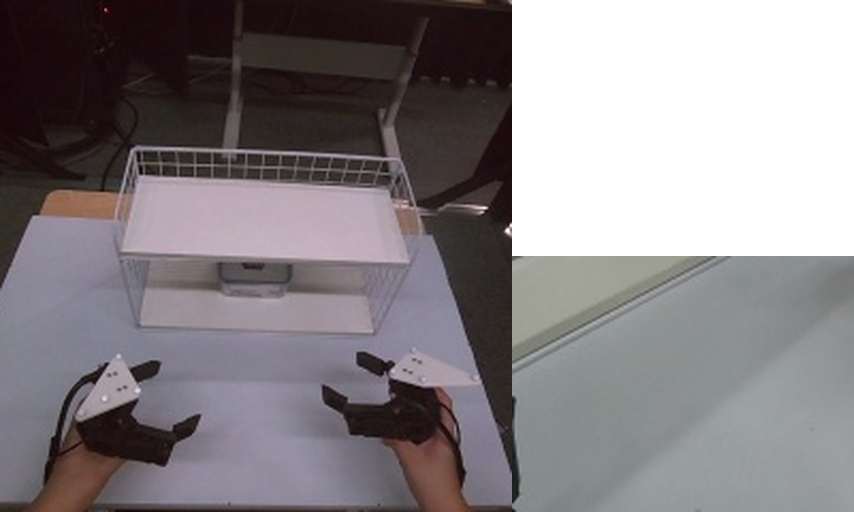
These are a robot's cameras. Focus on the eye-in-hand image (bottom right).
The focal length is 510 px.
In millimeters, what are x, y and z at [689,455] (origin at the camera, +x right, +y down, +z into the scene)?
(3, 31, 221)

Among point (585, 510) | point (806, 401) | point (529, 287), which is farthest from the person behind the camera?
point (529, 287)

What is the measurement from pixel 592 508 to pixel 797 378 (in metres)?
0.124

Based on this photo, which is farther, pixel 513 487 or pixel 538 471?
pixel 538 471

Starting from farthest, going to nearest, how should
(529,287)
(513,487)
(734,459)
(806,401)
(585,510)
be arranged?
(529,287), (806,401), (734,459), (585,510), (513,487)

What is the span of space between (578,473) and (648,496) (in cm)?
3.1

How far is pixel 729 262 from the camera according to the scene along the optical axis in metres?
0.342

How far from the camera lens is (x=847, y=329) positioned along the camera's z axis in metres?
0.296

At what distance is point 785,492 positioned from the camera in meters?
0.209

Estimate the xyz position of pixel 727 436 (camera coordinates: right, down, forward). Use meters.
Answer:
(0.020, 0.024, 0.229)

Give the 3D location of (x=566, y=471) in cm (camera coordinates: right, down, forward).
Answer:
(-4.7, 3.6, 21.1)

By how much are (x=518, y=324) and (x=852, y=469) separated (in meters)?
0.174

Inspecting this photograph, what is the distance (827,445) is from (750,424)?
0.120 ft

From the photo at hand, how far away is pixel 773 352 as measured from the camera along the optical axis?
276 mm

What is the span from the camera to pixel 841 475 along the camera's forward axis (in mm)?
217

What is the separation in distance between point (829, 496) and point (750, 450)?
1.55 inches

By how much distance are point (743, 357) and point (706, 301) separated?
0.174 ft

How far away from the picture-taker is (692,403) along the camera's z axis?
0.243 metres

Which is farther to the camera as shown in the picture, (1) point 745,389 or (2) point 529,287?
(2) point 529,287

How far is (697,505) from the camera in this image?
20.2 cm

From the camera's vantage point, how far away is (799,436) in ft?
0.761

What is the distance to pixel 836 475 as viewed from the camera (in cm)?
21.7

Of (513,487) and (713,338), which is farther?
(713,338)
